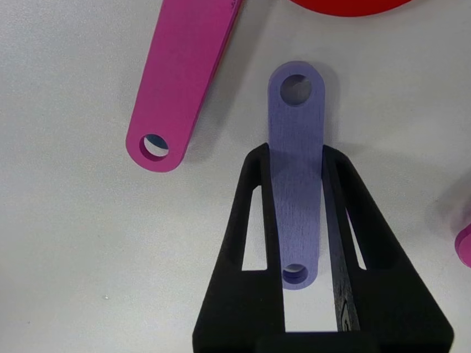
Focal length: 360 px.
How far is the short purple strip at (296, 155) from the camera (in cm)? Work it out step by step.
Physical size ≈ 8.1 cm
Edges: (296, 61), (296, 290)
Size in pixels = 290 − 61 = 229 px
Distance from the camera = focal length × physical size ÷ size in pixels = 360 × 8.1 ÷ 229 = 12.7 cm
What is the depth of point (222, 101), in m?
0.121
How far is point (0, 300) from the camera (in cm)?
17.2
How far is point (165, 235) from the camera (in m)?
0.147
